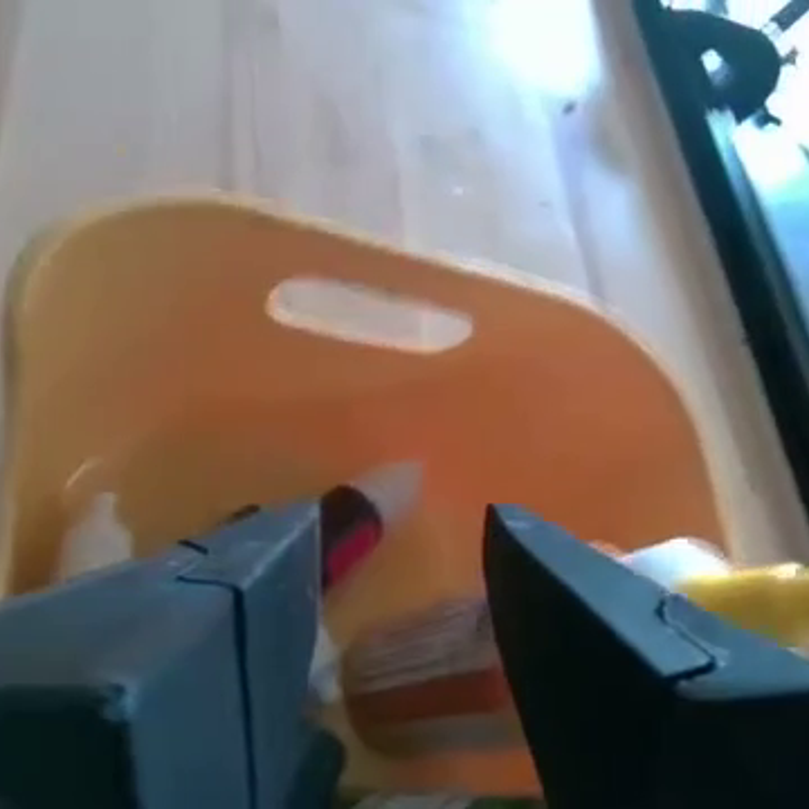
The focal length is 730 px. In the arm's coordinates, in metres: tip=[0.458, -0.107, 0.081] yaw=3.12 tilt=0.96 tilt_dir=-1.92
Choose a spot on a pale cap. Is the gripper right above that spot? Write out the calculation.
Pale cap: pixel (392, 488)
Going straight down, the gripper lands at: (239, 641)
Gap right in the image ≈ 0.034 m
Gap up in the image ≈ 0.041 m
Image right, in the arm's axes = (cos(yaw), sin(yaw)) = (cos(3.12), sin(3.12)) = (-1.000, 0.022)
Image up, in the arm's axes = (-sin(yaw), cos(yaw)) = (-0.022, -1.000)
Move = gap right × image right + gap up × image up = 0.034 × (-1.000, 0.022) + 0.041 × (-0.022, -1.000) = (-0.035, -0.040) m
Target = tip + move = (0.458, -0.107) + (-0.035, -0.040) = (0.423, -0.147) m
Distance to move = √((-0.035)² + (-0.040)²) = 0.053 m
Lined up (within 0.02 m)? 0.053 ≥ 0.02, so no
